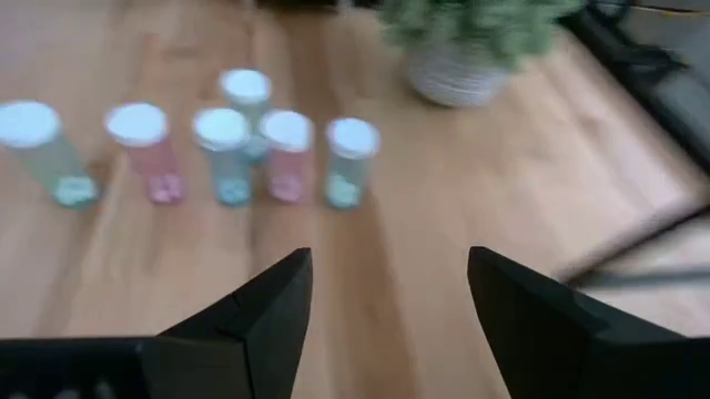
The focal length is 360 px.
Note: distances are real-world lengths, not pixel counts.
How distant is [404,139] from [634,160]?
0.733 ft

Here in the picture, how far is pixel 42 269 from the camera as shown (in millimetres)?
191

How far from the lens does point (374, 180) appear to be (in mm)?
269

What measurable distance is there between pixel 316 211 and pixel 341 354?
0.305ft

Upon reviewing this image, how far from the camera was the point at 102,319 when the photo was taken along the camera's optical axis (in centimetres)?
18.1

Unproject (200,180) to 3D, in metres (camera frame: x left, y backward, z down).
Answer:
(0.110, -0.243, -0.013)

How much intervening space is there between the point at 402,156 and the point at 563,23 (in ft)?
1.250

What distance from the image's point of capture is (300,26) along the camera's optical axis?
0.383 m

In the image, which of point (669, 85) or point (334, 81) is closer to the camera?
point (334, 81)

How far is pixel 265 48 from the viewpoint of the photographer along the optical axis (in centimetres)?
34.7

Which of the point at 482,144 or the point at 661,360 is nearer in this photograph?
the point at 661,360

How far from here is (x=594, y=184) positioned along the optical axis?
1.004 feet

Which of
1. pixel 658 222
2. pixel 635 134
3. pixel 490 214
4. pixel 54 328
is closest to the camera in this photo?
pixel 54 328

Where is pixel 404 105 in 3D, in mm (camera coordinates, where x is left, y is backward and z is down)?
(-38, -328, -85)

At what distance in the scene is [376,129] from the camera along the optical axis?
0.992ft

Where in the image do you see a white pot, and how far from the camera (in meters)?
(459, 78), 0.296 meters

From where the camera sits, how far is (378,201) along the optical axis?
0.257 m

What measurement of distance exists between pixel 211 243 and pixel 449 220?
159 mm
